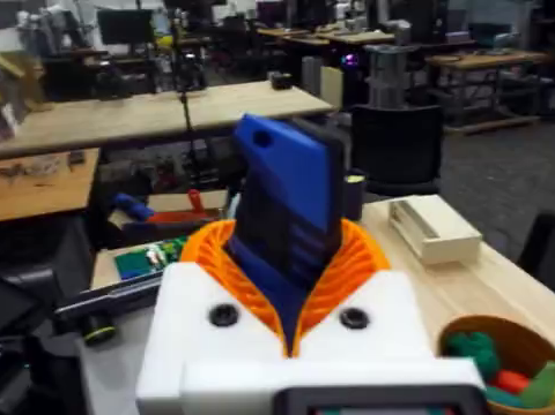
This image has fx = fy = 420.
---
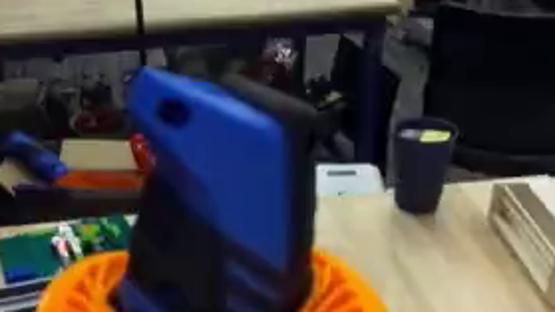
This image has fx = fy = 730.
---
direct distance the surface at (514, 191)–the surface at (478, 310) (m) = 0.20
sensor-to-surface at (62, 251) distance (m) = 0.85
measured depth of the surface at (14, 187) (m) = 1.22
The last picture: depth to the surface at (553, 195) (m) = 0.91
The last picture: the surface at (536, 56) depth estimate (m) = 1.89
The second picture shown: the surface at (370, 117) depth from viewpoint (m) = 2.45
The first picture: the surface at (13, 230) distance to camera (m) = 1.46
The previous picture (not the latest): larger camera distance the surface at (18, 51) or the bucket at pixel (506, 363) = surface at (18, 51)
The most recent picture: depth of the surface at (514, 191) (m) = 0.93
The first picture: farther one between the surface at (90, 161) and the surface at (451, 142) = surface at (451, 142)
